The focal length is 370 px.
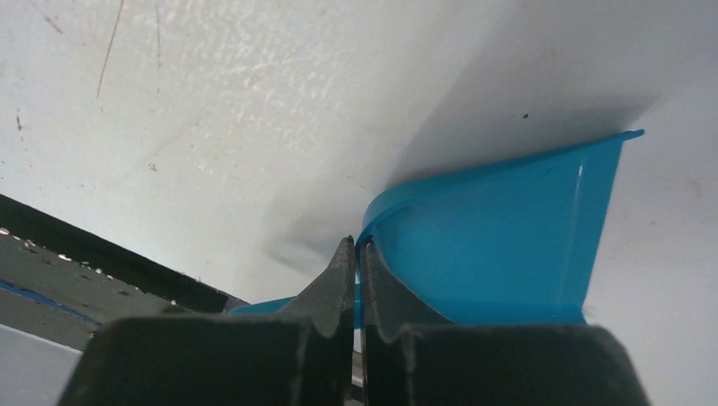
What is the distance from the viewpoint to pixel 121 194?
0.183 meters

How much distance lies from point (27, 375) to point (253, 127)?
0.376m

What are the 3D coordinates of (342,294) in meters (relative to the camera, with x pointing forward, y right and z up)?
(0.089, -0.005, -0.022)

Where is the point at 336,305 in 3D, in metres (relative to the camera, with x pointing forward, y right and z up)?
(0.082, -0.006, -0.023)

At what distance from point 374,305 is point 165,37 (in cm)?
12.1

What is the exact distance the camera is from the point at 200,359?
31mm

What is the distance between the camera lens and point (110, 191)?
18.3 centimetres

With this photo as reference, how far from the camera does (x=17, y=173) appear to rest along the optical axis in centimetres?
18.1

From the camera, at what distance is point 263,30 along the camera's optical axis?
0.414 ft

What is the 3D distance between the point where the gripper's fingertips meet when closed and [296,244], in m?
0.055

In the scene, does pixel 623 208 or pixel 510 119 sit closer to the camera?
pixel 510 119

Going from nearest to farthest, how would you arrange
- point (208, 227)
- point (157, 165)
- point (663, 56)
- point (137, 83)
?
point (663, 56), point (137, 83), point (157, 165), point (208, 227)

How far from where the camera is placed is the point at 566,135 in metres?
0.140

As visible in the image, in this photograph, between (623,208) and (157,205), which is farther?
(157,205)

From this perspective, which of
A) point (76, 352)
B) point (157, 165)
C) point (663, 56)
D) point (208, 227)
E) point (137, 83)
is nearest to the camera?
point (663, 56)

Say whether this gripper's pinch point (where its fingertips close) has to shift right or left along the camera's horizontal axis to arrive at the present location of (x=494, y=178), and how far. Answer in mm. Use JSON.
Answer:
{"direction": "right", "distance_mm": 56}

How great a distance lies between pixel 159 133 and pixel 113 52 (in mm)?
35

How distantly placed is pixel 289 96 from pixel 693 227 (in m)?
0.185

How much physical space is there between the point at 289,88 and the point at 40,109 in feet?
0.368

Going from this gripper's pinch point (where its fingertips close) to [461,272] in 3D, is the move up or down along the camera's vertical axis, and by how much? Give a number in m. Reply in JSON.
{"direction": "down", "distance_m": 0.019}

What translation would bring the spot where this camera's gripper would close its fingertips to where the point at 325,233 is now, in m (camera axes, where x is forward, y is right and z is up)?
(0.036, -0.017, 0.002)

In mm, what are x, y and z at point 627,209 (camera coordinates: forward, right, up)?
(158, 117, -3)

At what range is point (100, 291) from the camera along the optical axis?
238 millimetres

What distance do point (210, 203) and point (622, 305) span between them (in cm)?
22.7

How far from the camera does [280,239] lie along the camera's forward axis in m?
0.193

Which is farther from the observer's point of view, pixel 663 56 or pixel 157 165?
pixel 157 165

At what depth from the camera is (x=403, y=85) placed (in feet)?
0.438
